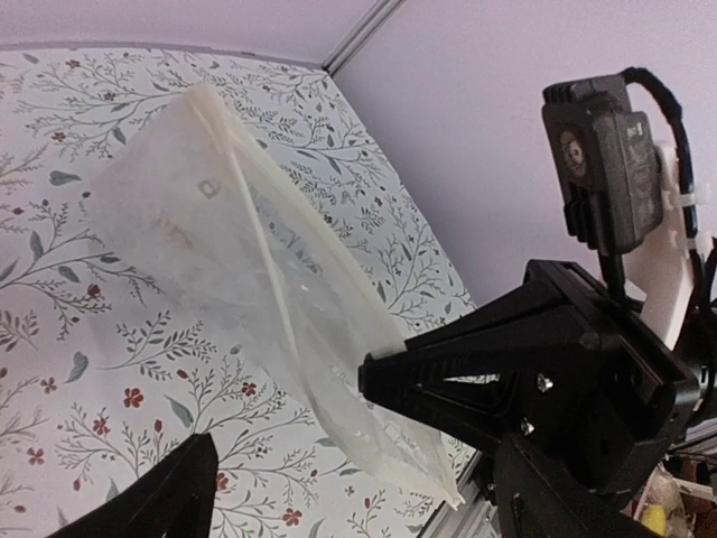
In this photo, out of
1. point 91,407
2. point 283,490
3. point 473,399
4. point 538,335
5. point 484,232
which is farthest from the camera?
point 484,232

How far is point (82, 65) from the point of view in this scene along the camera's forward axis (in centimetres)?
33.8

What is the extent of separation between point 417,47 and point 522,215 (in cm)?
37.3

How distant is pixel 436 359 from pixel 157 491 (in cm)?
9.2

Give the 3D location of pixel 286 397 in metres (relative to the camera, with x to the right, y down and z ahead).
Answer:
(-0.064, 0.125, 0.339)

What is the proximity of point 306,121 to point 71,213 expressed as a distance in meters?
0.393

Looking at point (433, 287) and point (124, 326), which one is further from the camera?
point (433, 287)

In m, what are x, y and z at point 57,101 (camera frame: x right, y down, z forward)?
(-0.322, -0.176, 0.301)

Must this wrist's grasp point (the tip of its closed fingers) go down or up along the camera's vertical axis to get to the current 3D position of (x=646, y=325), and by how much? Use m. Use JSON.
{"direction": "up", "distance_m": 0.030}

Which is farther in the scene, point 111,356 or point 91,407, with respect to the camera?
point 111,356

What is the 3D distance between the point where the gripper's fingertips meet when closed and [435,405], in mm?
48

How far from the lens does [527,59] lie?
21.06 inches

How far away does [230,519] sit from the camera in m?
0.248

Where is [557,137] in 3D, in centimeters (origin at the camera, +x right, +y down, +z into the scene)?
(6.5, -4.1, 10.7)

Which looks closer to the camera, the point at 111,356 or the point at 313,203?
the point at 111,356

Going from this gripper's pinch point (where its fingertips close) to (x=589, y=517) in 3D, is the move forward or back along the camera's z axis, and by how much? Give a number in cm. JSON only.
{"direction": "back", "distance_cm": 4.2}

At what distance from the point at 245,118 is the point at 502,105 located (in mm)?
421

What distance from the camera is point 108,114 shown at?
0.341 metres

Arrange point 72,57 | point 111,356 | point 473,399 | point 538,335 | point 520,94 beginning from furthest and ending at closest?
point 520,94, point 72,57, point 111,356, point 473,399, point 538,335

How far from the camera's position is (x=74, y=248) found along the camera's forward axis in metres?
0.266

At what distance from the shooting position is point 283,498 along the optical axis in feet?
0.939

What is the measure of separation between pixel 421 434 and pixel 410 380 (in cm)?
4.4

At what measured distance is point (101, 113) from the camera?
1.100 ft

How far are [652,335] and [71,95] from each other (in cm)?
51.4

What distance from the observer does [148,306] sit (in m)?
0.293

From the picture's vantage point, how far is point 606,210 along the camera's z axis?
93 mm

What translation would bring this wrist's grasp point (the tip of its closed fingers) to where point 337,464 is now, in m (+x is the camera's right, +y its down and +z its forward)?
(-0.017, 0.143, 0.243)
